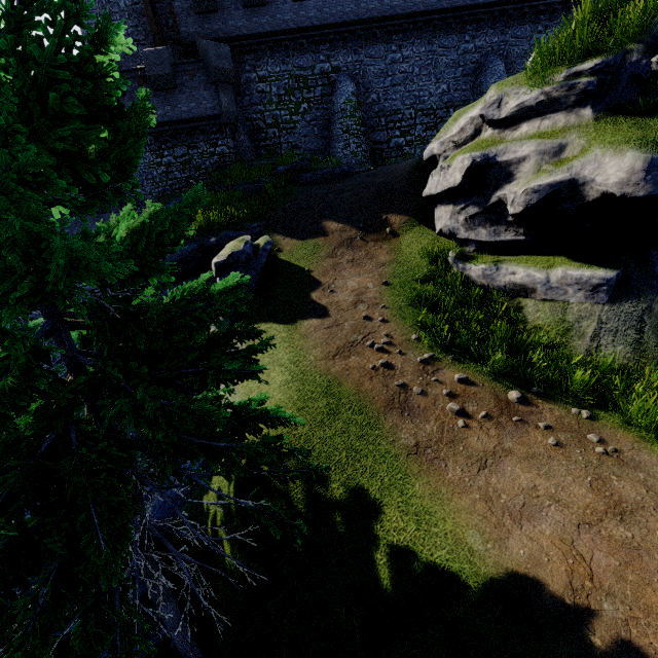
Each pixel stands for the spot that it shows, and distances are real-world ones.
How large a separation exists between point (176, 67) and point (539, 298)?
74.8ft

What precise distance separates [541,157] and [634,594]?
8994 millimetres

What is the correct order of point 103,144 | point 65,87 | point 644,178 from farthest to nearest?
point 644,178 → point 103,144 → point 65,87

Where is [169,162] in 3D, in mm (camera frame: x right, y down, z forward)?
(-10364, -10764, 21328)

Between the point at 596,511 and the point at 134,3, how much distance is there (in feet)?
112

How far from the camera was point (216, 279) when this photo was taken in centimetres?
1377

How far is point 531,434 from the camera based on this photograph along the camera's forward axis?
7078 mm

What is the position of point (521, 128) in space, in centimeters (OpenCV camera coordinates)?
(532, -555, 908)

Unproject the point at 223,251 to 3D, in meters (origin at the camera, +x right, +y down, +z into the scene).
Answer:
(-3.89, -2.87, 12.15)

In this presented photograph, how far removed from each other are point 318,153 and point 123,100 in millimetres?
12319

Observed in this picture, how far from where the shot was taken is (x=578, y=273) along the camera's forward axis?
340 inches

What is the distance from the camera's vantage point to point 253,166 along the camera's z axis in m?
19.6

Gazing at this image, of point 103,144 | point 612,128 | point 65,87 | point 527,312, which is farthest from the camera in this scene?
point 527,312

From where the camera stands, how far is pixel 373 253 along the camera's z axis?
14.1m

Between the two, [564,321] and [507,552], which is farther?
[564,321]

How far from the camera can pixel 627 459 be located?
20.8 ft

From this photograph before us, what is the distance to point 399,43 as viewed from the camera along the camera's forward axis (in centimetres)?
2203

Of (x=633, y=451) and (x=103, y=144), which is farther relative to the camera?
(x=633, y=451)

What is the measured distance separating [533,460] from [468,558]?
254 cm

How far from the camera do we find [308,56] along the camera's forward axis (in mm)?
21953

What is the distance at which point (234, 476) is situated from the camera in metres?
7.04

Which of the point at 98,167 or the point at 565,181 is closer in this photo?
the point at 98,167

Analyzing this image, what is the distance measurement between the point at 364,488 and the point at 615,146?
9.15 m
